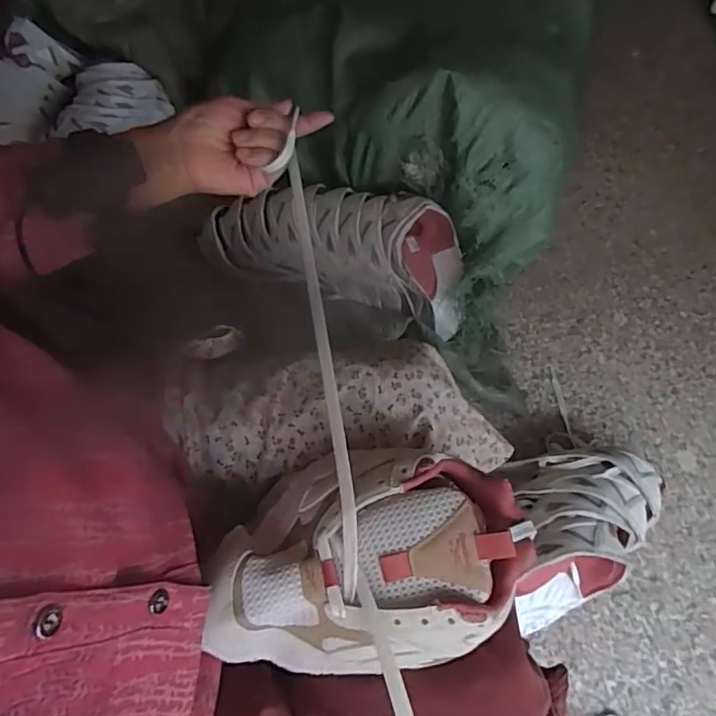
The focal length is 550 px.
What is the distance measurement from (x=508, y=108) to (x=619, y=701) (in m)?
0.827

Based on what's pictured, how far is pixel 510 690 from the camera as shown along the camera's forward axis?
376mm

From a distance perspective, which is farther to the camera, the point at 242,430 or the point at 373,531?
the point at 242,430

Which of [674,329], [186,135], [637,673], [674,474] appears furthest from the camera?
[674,329]

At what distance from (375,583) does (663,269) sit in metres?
0.919

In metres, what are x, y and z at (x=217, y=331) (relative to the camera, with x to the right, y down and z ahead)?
(-0.132, -0.027, 0.523)

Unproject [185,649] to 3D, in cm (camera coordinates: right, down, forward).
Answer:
(-9.5, 16.0, 32.0)

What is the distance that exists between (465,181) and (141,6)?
89.7cm

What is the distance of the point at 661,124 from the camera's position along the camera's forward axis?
1173 mm

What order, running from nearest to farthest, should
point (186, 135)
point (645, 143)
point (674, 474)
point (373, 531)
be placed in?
point (373, 531)
point (186, 135)
point (674, 474)
point (645, 143)

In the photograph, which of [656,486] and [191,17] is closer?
[656,486]

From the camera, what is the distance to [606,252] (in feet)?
3.389

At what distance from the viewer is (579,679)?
756mm

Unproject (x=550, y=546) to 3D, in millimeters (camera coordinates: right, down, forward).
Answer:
(244, 236, 709)

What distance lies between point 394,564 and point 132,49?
123.2 cm

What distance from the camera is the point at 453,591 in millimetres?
349

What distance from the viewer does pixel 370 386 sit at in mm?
455

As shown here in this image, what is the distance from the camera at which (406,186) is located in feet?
3.039

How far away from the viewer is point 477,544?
0.352 meters

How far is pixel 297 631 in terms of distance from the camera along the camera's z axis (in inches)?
14.16

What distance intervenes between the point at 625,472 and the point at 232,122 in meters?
0.653

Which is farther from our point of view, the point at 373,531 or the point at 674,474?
the point at 674,474

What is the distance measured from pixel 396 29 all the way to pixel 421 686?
913mm
